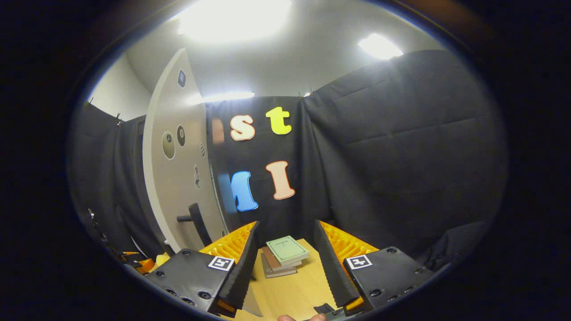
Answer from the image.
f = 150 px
Find the depth of the spot at [320, 141]. Answer in centimeters. Round it.
=> 101
Looking at this photo, is the spot at [345, 240] or the spot at [292, 177] farther from where the picture was taken?
=> spot at [292, 177]
Quick check: how far is the spot at [345, 240] from the spot at [292, 177], in centimeters? Round it.
=> 97
Which is closest to the camera between the spot at [382, 208] and the spot at [277, 205]?
=> spot at [382, 208]
What's the range from the camera to the spot at [244, 99], in centimeters? Round it.
=> 109
